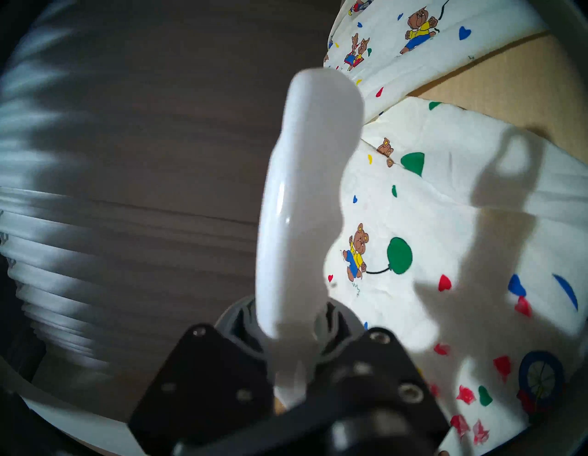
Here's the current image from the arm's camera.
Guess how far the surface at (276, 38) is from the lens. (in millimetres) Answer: Roughly 835 mm from the viewpoint.
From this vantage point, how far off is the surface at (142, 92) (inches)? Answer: Roughly 34.2 in.
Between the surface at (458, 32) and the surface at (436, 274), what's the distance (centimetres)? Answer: roughly 13.2 cm
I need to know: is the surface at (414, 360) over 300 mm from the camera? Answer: Nope
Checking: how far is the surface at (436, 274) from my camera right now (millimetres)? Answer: Approximately 114 mm.
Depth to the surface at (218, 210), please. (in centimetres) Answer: The surface at (218, 210) sits about 111.7 cm away.
